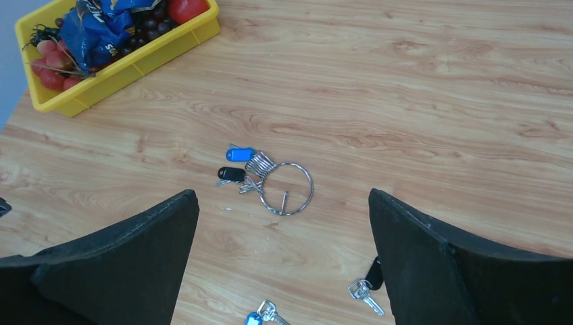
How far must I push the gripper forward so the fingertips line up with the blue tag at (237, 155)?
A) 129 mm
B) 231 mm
B
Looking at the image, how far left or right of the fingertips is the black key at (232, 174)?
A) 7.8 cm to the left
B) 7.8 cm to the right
A
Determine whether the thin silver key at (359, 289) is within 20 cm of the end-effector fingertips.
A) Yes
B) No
B
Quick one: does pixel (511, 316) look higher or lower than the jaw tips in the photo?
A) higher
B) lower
B
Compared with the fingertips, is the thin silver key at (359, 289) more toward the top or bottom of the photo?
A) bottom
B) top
A
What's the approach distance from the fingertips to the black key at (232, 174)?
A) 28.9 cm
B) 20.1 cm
B
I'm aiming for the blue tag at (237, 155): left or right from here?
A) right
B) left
B
